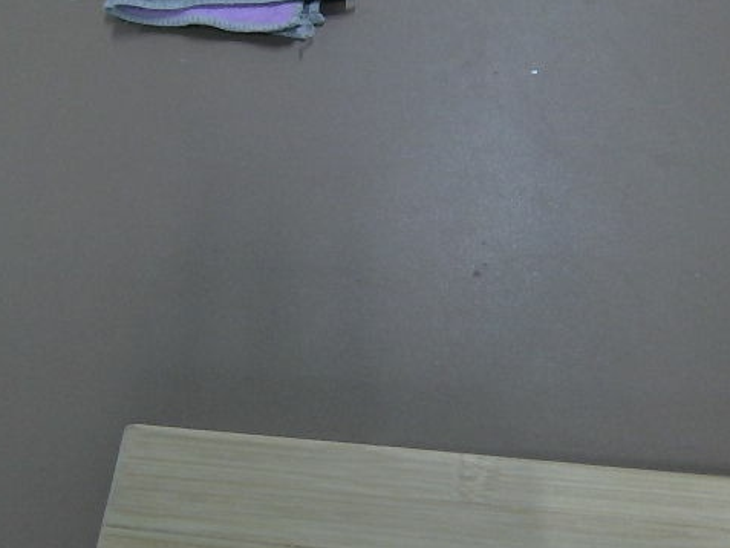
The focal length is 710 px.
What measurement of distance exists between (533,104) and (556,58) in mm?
33

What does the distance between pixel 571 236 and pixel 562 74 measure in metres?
0.10

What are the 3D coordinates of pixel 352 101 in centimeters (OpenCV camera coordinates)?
(-0.6, -9.0, 37.5)

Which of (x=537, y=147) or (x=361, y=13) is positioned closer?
(x=537, y=147)

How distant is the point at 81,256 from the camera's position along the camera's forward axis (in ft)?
1.12

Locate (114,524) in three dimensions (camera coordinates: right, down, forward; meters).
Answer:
(-0.097, 0.097, 0.269)

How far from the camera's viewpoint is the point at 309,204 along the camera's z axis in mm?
349

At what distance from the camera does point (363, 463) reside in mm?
276

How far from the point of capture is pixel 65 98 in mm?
383

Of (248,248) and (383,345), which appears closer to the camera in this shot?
(383,345)

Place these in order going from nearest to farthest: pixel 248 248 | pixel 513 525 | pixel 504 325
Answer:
pixel 513 525 → pixel 504 325 → pixel 248 248

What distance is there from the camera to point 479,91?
0.38 m

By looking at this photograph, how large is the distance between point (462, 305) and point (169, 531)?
15.7 cm

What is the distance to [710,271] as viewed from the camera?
326mm

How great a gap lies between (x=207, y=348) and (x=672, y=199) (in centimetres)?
23.0

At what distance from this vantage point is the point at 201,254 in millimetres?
339

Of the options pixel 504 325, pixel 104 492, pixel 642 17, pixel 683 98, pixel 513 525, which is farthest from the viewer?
pixel 642 17

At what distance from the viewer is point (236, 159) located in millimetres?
362

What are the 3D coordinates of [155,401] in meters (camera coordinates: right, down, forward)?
(-0.092, 0.056, 0.308)

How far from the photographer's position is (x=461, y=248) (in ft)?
1.10

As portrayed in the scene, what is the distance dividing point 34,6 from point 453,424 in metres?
0.34

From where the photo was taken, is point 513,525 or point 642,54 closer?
point 513,525

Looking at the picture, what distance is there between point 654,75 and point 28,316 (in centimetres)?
33.5
